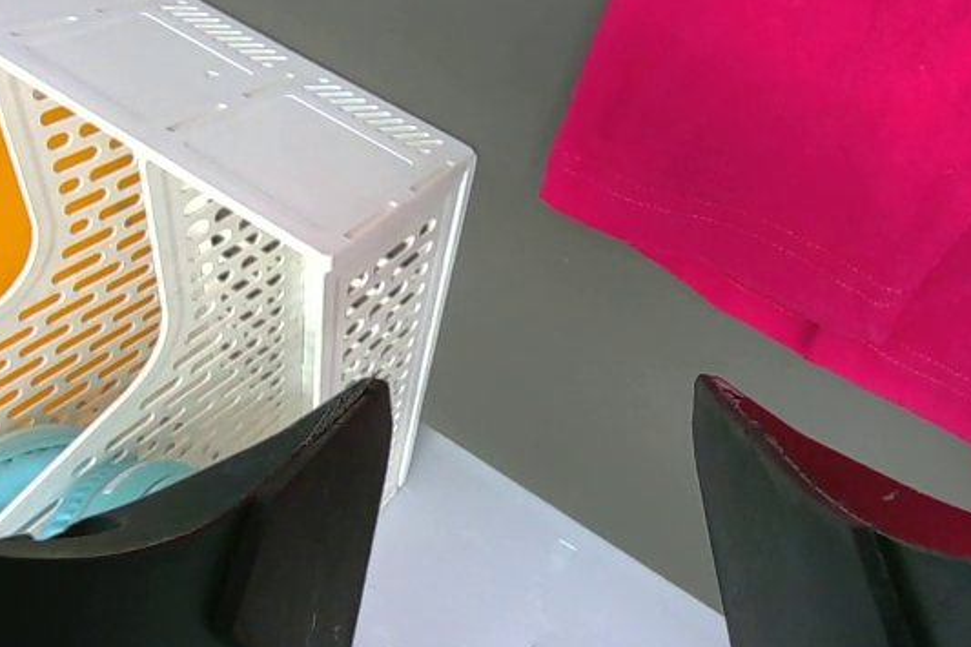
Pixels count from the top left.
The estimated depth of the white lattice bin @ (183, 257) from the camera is 11.3 inches.
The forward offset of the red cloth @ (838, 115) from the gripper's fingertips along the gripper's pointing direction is 3.6 inches.
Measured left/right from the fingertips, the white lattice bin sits 5.7 inches to the left.
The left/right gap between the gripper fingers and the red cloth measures 3.4 inches to the right.
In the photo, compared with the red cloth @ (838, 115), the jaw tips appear lower.
